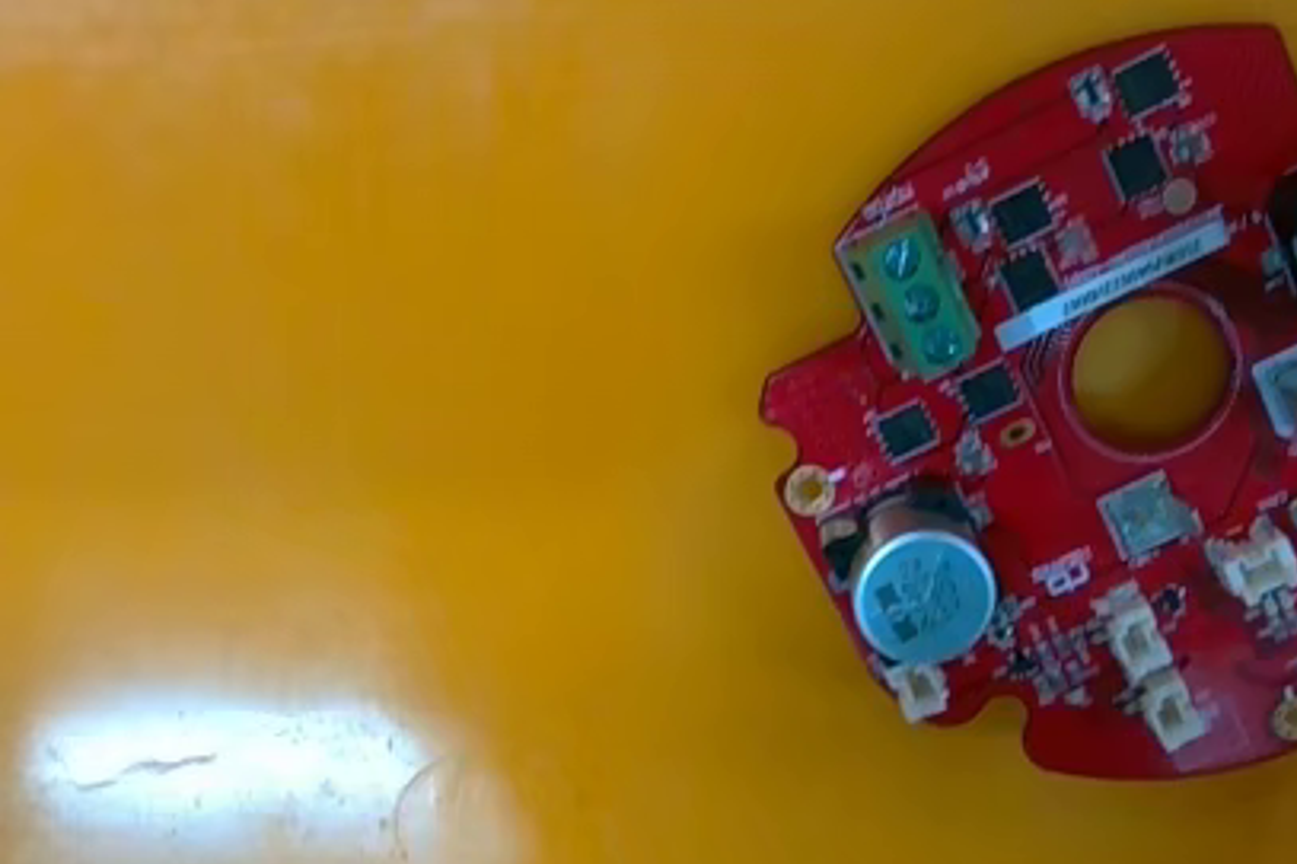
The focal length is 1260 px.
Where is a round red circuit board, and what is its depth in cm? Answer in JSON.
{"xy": [1145, 412], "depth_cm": 15.0}
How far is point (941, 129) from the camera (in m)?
0.141
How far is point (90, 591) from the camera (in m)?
0.165
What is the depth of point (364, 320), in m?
0.150
